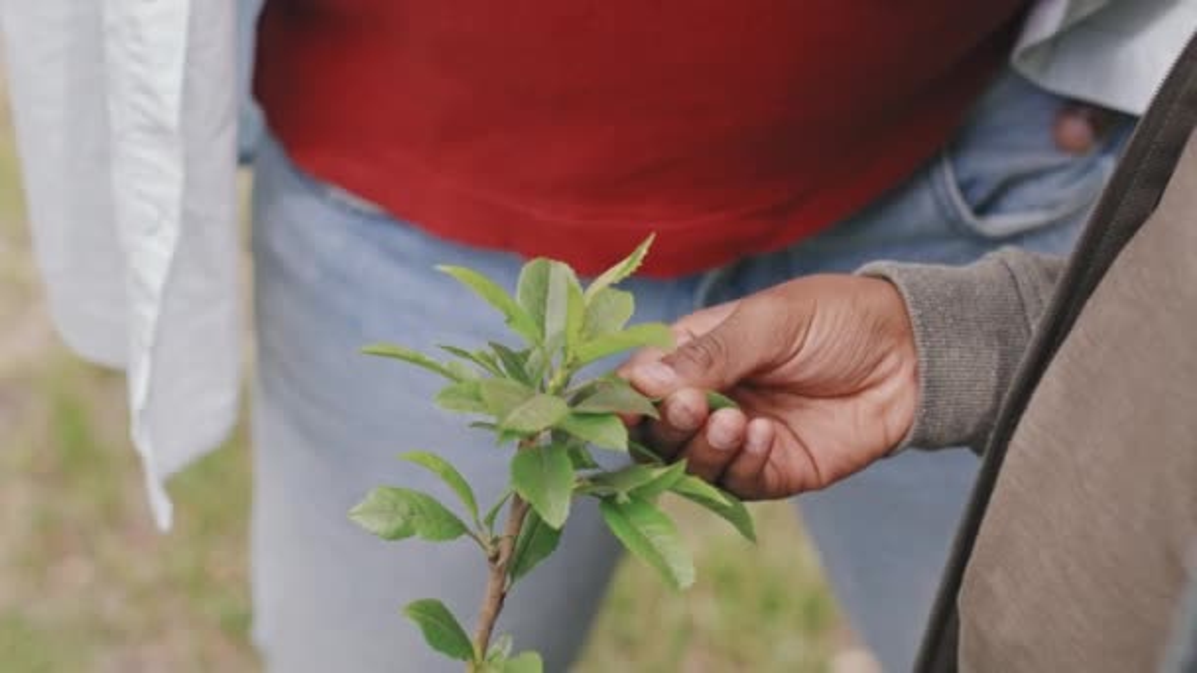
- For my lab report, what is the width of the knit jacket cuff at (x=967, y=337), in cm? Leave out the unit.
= 9.0
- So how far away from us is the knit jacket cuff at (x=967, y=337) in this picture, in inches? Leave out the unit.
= 46.4
